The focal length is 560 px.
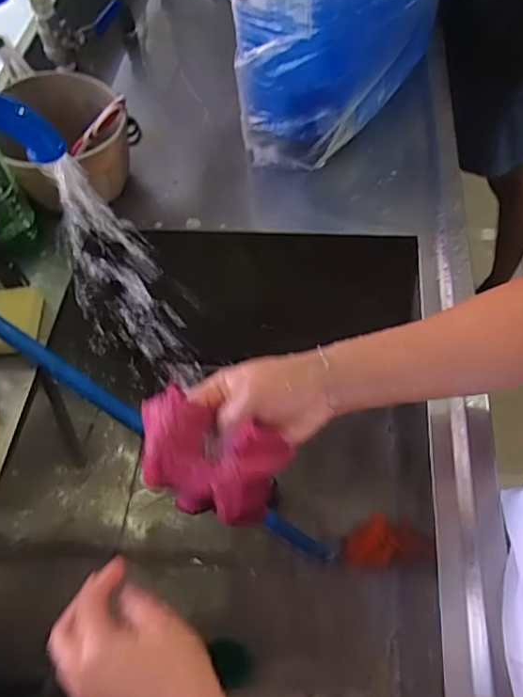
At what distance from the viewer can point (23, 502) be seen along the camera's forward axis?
3.340 feet

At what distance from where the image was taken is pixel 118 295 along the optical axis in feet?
1.38

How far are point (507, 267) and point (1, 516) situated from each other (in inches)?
50.94

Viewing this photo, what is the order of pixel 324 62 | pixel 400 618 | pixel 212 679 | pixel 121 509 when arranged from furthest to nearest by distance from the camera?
1. pixel 121 509
2. pixel 400 618
3. pixel 324 62
4. pixel 212 679

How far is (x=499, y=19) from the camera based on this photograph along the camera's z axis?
0.96 meters

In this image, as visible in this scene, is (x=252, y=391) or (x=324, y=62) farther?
(x=324, y=62)

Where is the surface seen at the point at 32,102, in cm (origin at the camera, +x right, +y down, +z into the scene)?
(-29.2, -32.0, 73.6)

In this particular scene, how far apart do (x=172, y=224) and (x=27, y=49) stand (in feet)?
1.05

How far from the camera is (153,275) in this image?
406 mm

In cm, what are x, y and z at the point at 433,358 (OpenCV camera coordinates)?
(13.4, 0.7, 42.0)

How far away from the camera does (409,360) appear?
0.42 metres

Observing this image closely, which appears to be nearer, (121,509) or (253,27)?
(253,27)

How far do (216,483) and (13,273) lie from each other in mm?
408

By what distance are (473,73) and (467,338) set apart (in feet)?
3.00

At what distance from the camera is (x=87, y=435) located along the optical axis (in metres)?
0.95

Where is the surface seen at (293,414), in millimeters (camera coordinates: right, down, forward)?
(26, 49, 421)

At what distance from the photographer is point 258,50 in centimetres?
65.8

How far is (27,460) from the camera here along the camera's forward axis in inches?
40.06

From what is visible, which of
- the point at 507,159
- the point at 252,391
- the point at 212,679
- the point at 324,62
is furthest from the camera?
the point at 507,159

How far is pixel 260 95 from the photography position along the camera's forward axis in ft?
2.25

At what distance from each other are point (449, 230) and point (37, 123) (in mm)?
505

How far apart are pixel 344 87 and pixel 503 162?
0.62m
